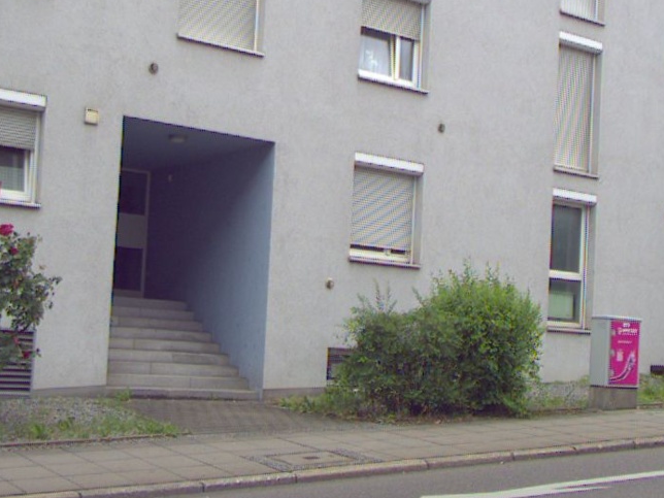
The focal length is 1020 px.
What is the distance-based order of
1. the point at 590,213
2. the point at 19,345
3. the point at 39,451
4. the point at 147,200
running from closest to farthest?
the point at 39,451 → the point at 19,345 → the point at 147,200 → the point at 590,213

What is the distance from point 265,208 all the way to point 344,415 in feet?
11.7

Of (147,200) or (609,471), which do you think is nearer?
(609,471)

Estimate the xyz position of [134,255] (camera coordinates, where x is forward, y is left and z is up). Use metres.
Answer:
(18.40, 3.67, -0.12)

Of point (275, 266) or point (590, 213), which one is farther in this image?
point (590, 213)

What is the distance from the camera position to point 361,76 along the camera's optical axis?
16.2 metres

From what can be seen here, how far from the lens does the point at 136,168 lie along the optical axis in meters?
18.7

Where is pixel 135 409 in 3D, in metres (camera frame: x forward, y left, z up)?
(11.93, 2.37, -1.85)

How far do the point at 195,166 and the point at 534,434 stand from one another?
24.6ft

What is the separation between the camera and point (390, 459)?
10039mm

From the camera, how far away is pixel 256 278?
49.3 ft

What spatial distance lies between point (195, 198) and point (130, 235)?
2023mm

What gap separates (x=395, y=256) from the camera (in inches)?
644

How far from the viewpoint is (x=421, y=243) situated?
16767 millimetres

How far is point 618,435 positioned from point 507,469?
293cm

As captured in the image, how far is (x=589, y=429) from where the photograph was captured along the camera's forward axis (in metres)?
12.3

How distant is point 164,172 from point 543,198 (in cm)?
673

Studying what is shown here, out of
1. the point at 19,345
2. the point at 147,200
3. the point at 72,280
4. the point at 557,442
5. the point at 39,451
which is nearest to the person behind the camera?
the point at 39,451

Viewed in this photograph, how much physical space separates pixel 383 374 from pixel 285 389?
222 cm

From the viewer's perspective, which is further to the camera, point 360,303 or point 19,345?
point 360,303

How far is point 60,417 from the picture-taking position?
10979mm

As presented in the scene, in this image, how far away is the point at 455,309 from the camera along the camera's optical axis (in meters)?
13.5

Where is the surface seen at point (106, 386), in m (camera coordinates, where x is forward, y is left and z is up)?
(13.37, 3.04, -1.77)
